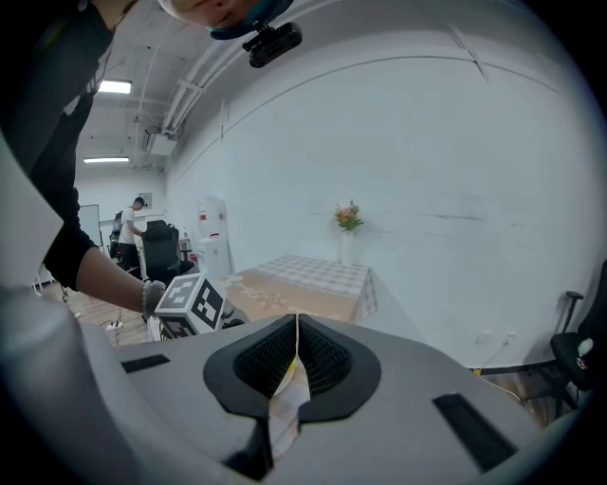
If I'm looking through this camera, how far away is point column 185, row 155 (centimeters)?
That's 203.7cm.

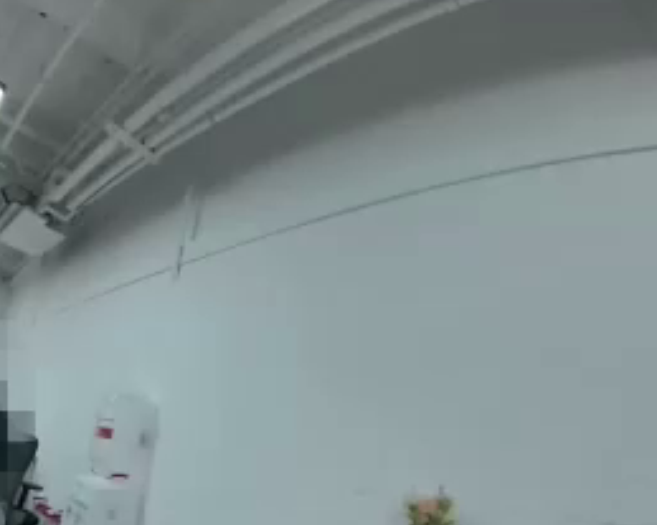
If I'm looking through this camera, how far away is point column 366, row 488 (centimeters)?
That's 107.7cm.

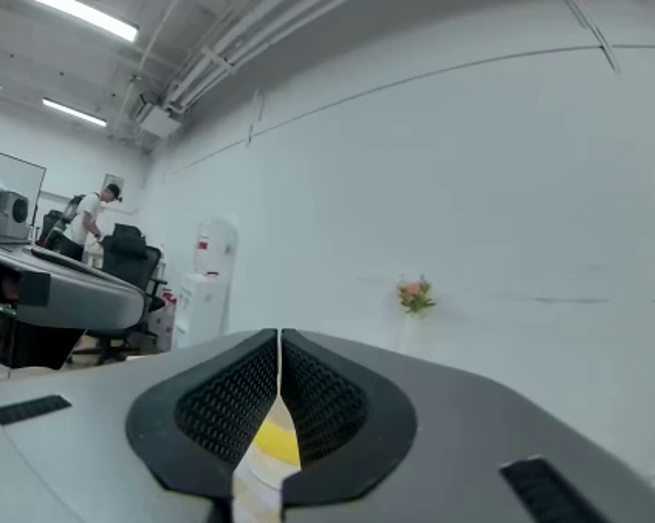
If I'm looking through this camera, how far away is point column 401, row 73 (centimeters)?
That's 105.1cm.

